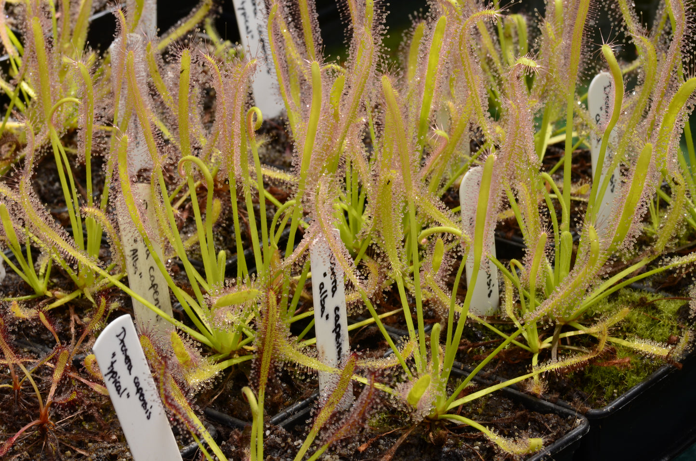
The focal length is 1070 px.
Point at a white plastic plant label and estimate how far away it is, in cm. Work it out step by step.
Location: (328, 313)
Edge pixels: (321, 235), (341, 405)
Span in the image = sqrt((341 - 321)**2 + (405 - 235)**2) = 171 px
True span ~ 7.3 cm
Distance = focal length * true span / span in the image = 1070 * 7.3 / 171 = 45.7 cm
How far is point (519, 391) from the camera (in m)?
0.483
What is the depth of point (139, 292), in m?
0.497
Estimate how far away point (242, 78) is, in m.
0.463
